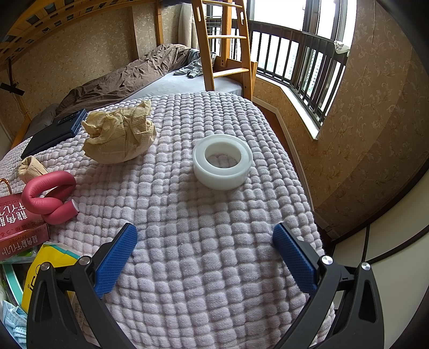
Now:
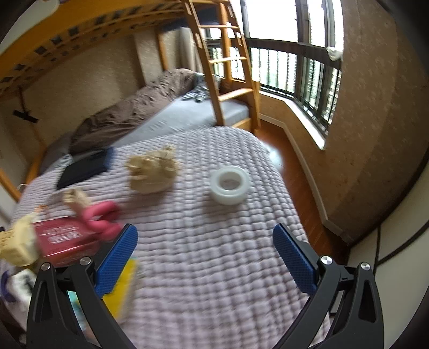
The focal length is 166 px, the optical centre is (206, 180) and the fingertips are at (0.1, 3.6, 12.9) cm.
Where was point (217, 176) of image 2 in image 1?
[205, 147]
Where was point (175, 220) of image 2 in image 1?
[140, 208]
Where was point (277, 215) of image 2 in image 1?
[286, 212]
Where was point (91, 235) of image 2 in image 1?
[38, 218]
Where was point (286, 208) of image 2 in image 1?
[297, 202]
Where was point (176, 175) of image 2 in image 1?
[150, 143]
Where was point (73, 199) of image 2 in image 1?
[27, 169]
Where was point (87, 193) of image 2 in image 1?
[46, 163]
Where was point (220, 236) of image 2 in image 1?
[204, 240]
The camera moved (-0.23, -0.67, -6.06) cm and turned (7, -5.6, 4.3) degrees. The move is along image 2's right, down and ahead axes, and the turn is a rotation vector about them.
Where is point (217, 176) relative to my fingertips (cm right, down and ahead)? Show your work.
In image 1: (205, 147)
Lens distortion: small
Without the rotation = (205, 147) rotated by (-7, 5.6, -4.3) degrees = (219, 167)
Disparity in y = 167 - 176 = -9 px, too small to triangulate
Depth by eye ≈ 19.8 cm
Right of the camera = (x - centre x) × depth / focal length = (217 - 206) × 19.8 / 166 = 1.3 cm
Down from the camera = (y - centre y) × depth / focal length = (176 - 180) × 19.8 / 166 = -0.5 cm
Offset = (right, down, depth) - fingertips = (1.3, -0.5, 19.8) - (0.1, 3.6, 12.9) = (1.2, -4.1, 6.9) cm
Between the fingers? no
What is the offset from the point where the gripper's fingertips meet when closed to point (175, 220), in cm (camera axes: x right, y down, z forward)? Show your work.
In image 1: (140, 208)
Lens distortion: too large to triangulate
Depth by eye ≈ 18.2 cm
Right of the camera ≈ -3.6 cm
Down from the camera ≈ 4.5 cm
Offset = (right, down, depth) - fingertips = (-3.6, 4.5, 18.2) - (0.1, 3.6, 12.9) = (-3.7, 0.9, 5.3) cm
Between the fingers? no
